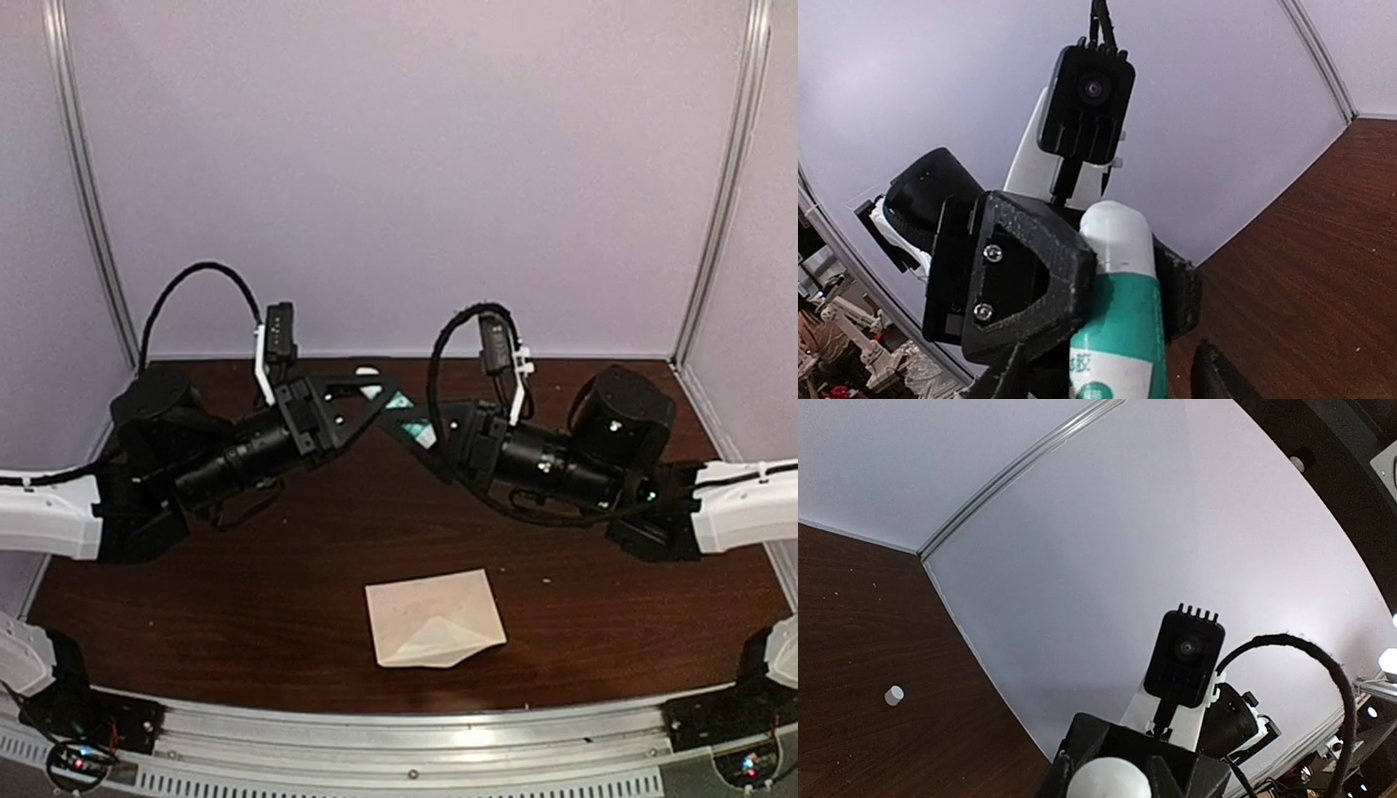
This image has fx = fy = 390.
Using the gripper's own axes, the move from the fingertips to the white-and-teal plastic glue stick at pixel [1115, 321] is 0.1cm to the right, 1.5cm up and 0.3cm forward.
